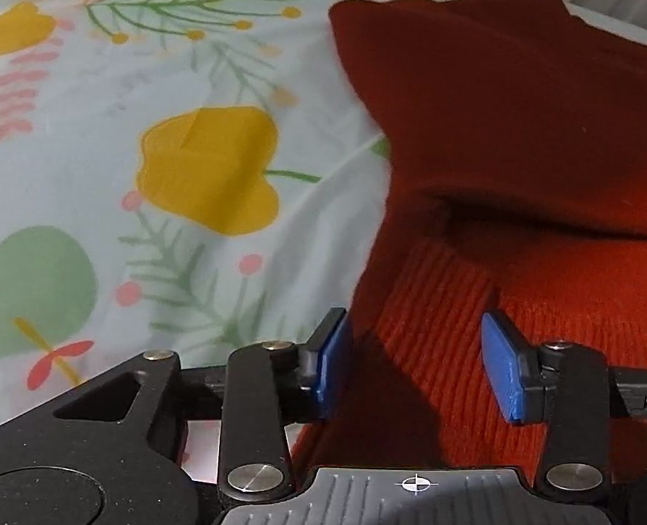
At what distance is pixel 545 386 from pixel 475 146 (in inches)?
5.94

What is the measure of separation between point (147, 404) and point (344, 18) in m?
0.262

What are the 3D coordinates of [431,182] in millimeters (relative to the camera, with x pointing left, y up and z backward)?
(-41, 30, -202)

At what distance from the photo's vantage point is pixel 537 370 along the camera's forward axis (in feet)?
0.340

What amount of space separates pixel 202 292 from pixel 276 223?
4.4 cm

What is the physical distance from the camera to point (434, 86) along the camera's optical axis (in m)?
0.256

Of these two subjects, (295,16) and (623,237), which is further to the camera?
(295,16)

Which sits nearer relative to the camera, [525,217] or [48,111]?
[525,217]

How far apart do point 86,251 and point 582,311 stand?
19.3cm

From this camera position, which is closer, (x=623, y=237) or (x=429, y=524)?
(x=429, y=524)

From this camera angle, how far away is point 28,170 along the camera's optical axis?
22.6 centimetres

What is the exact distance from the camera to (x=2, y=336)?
0.181 m

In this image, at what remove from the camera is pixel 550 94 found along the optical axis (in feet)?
0.875

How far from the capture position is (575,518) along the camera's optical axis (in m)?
0.053

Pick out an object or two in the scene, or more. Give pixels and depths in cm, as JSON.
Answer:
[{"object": "rust-red knit sweater", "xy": [615, 175], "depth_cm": 23.6}, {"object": "floral bedsheet", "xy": [122, 117], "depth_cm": 25.0}]

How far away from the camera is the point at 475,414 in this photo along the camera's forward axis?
0.506 ft

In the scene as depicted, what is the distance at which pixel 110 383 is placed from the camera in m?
0.095

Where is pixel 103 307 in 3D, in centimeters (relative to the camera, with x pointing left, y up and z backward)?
(8.4, -1.9, -19.5)
